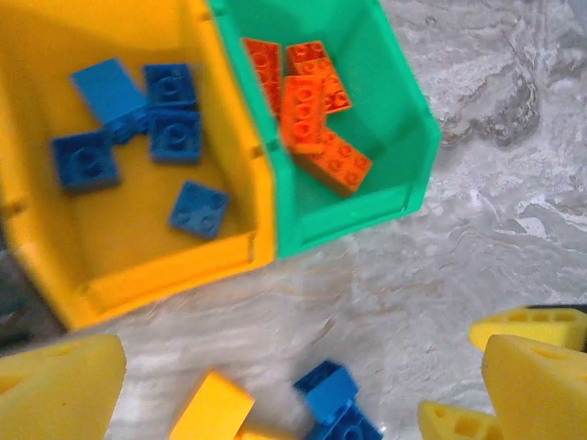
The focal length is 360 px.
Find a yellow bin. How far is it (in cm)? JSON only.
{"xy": [103, 256], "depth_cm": 22.9}
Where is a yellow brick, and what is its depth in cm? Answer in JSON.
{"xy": [216, 412], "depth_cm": 20.2}
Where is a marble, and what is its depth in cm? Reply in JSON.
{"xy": [383, 300], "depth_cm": 28.2}
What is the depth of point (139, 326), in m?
0.229
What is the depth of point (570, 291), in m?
0.339
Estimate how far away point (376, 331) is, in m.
0.274
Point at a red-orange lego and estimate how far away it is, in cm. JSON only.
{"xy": [341, 167], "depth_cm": 27.1}
